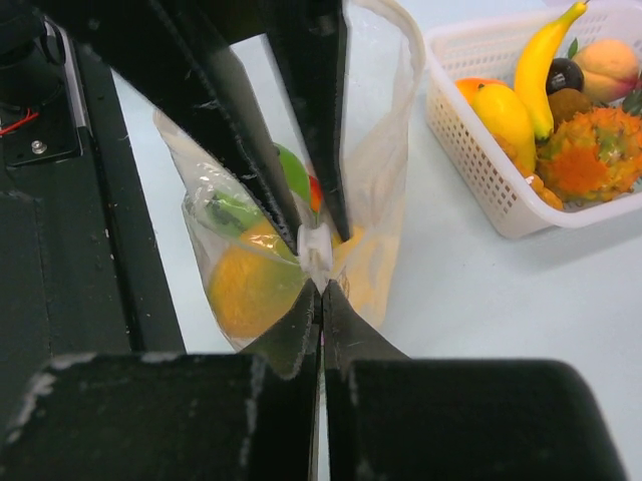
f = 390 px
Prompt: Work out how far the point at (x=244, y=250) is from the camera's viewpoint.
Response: Maybe 0.235 meters.

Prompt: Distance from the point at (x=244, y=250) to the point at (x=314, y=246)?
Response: Around 0.102 meters.

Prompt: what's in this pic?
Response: Black gripper fingers are pinching a clear plastic bag with colorful items inside, on a white surface near a white basket of fruit.

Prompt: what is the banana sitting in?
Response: the white basket

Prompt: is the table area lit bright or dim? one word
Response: bright

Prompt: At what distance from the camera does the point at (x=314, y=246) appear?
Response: Close to 0.143 meters.

